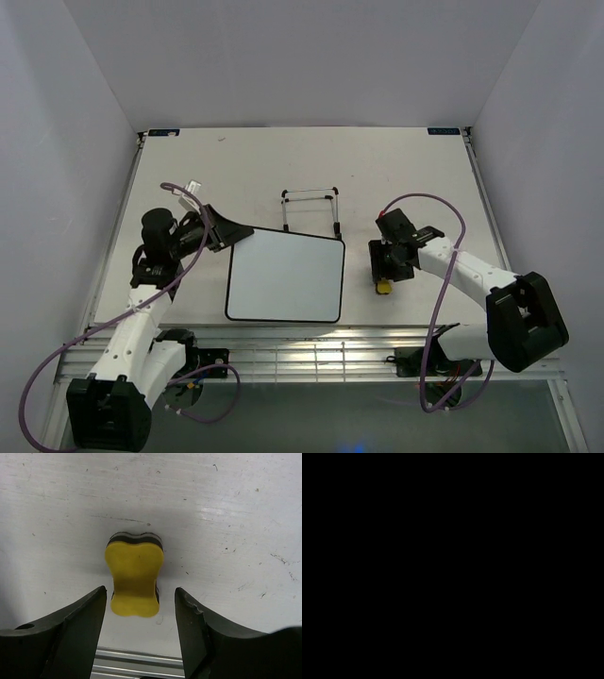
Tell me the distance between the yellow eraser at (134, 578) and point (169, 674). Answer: 17.3 cm
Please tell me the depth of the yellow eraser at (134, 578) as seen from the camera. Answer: 14.5 cm
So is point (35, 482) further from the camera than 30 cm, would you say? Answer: Nope
